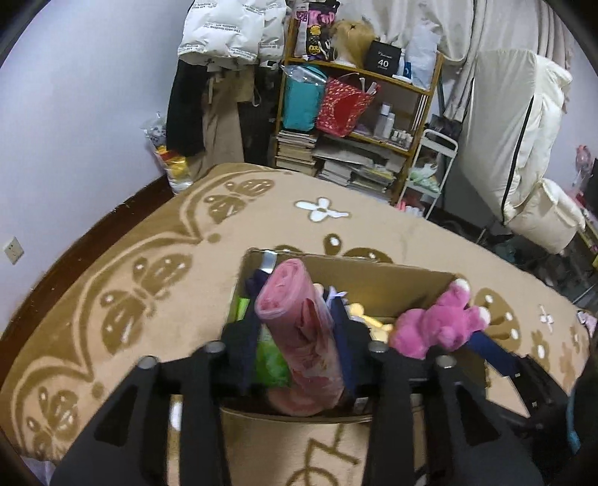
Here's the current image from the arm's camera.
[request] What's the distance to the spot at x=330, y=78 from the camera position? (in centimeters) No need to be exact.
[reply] 82 cm.
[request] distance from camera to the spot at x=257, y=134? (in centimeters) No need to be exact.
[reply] Roughly 110 cm.
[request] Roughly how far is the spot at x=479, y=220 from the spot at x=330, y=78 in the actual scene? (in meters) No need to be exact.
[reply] My estimate is 1.32 m.
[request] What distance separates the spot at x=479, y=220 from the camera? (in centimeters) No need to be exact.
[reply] Approximately 122 cm.
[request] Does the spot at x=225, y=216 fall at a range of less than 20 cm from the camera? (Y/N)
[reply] N.
